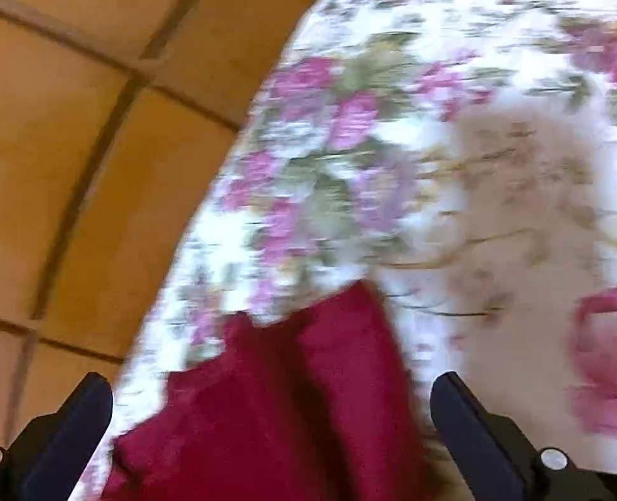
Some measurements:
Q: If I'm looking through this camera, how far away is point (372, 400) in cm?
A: ~16.9 centimeters.
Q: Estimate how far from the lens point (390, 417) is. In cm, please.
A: ~16.0 centimeters.
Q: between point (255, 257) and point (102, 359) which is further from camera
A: Point (102, 359).
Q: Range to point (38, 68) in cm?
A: ~31.0 centimeters.
